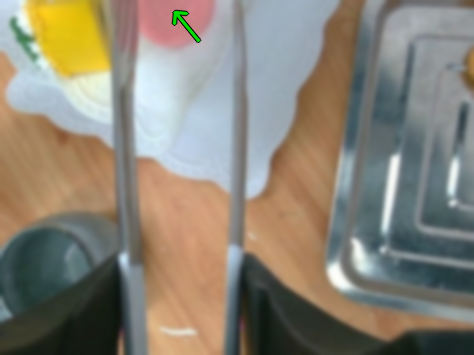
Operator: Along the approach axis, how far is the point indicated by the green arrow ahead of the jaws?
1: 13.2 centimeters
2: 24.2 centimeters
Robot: 1
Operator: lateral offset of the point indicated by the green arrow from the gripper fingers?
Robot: 0.8 centimeters to the left
